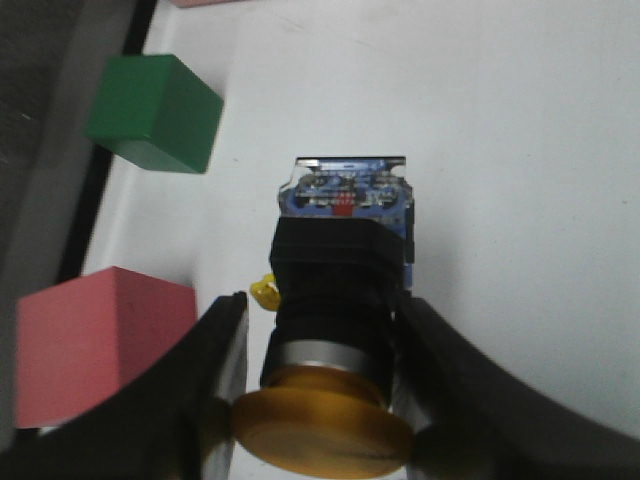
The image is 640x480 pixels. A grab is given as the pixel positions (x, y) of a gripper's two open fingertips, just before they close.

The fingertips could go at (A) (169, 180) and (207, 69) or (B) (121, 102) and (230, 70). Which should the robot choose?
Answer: A

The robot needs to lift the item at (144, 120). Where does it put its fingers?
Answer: [[159, 180], [205, 69]]

